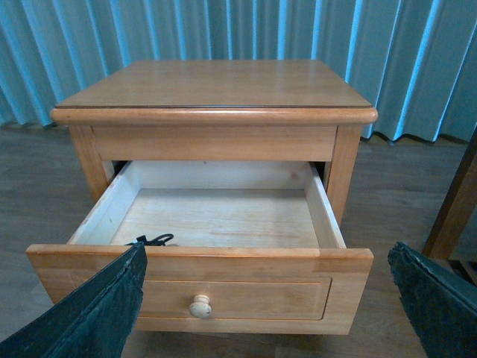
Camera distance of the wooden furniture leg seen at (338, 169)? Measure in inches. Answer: 18.9
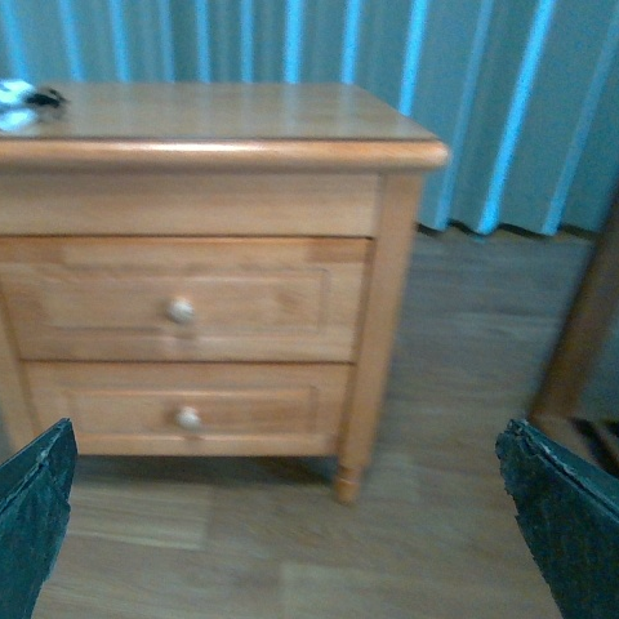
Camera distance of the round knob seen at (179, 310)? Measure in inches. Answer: 20.5
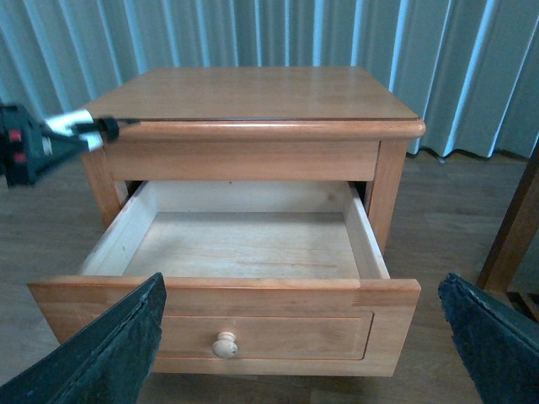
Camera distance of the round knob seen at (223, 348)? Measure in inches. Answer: 12.9
